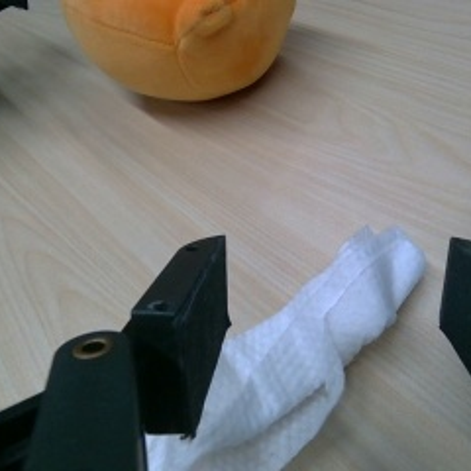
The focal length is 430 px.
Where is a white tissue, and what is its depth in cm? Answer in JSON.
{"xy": [275, 391], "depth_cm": 14.3}
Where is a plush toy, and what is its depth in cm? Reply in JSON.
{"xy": [183, 50], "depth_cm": 23.1}
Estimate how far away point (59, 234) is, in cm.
23.3
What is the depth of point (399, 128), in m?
0.237
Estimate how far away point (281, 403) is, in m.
0.140
